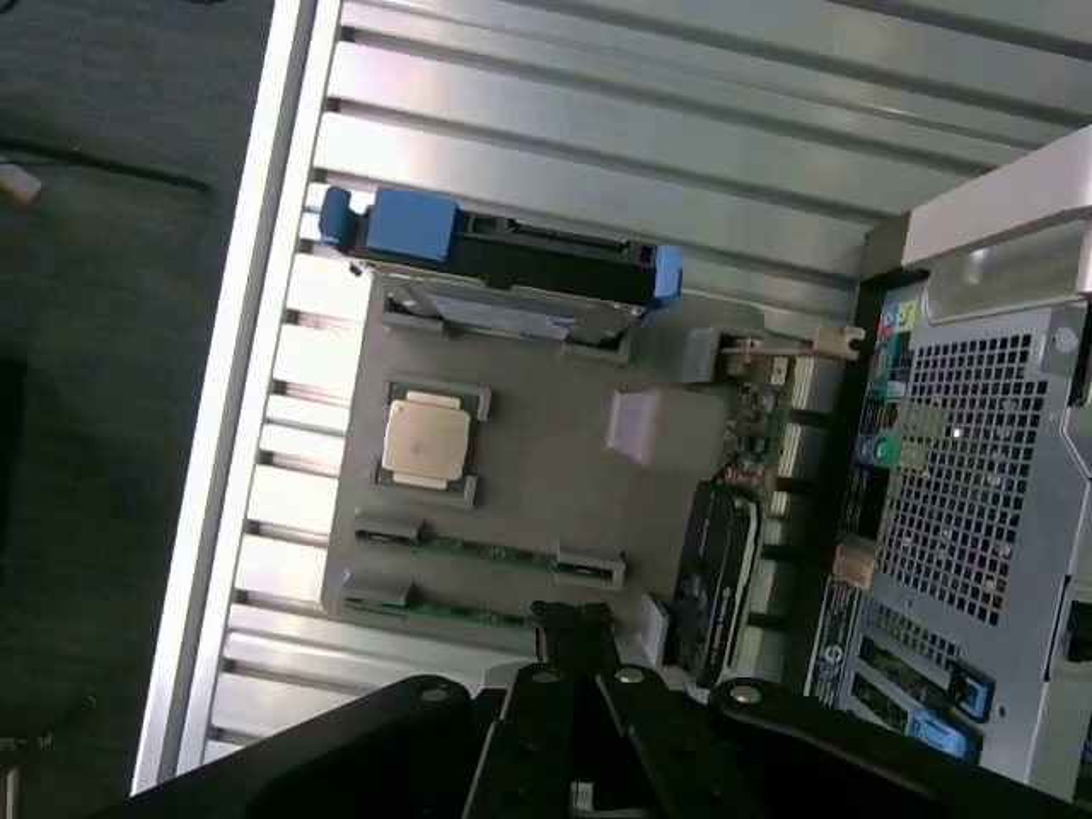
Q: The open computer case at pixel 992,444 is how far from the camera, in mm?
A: around 263 millimetres
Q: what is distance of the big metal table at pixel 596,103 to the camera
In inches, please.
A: around 14.8 inches
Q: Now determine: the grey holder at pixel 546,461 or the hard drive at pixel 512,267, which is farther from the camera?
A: the grey holder
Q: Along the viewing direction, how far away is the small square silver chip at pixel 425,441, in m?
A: around 0.354 metres
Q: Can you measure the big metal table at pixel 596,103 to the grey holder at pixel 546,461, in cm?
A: around 20.3 centimetres
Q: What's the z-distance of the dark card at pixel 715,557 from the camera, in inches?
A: around 12.3 inches
